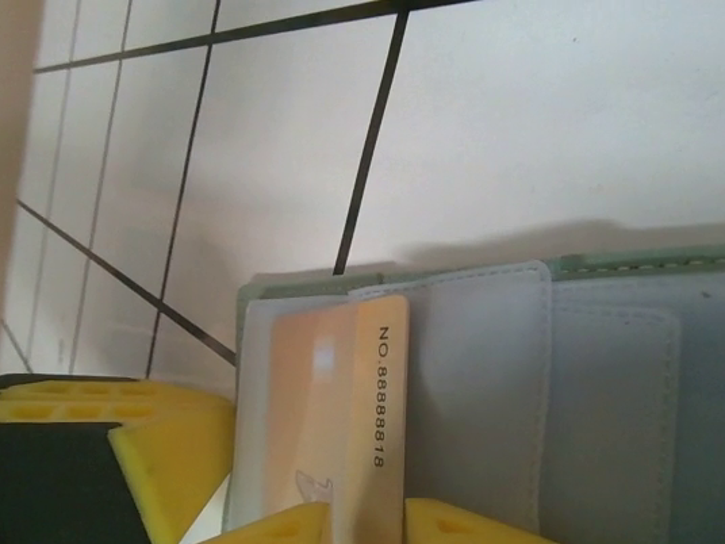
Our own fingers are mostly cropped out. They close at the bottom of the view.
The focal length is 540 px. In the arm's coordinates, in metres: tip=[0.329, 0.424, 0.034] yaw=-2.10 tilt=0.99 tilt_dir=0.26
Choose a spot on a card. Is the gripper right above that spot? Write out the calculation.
Card: at (378, 406)
Spot straight below the gripper: (384, 524)
Gap right in the image ≈ 0.000 m
Gap up in the image ≈ 0.021 m
Image right, in the arm's axes = (cos(yaw), sin(yaw)) = (cos(-2.10), sin(-2.10)) = (-0.505, -0.863)
Image up, in the arm's axes = (-sin(yaw), cos(yaw)) = (0.863, -0.505)
Move = gap right × image right + gap up × image up = 0.000 × (-0.505, -0.863) + 0.021 × (0.863, -0.505) = (0.018, -0.011) m
Target = tip + move = (0.329, 0.424) + (0.018, -0.011) = (0.347, 0.413) m
Distance to move = √(0.018² + (-0.011)²) = 0.021 m
Lined up (within 0.02 m)? 0.021 ≥ 0.02, so no
